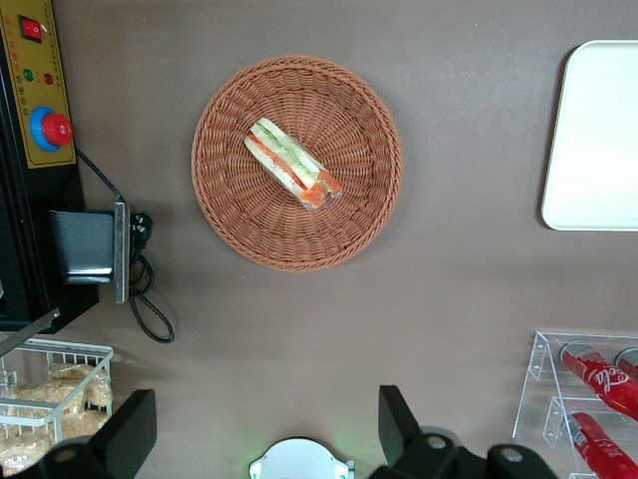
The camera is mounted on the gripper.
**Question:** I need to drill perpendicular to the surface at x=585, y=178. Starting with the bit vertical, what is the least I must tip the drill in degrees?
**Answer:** 0

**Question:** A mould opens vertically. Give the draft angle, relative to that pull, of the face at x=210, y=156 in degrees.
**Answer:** 47

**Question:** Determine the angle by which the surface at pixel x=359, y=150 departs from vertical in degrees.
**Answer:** 80

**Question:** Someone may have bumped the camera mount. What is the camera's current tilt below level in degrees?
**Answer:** 77

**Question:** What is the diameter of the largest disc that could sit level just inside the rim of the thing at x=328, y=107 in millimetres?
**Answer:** 273

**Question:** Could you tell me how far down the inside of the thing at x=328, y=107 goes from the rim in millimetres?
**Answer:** 48

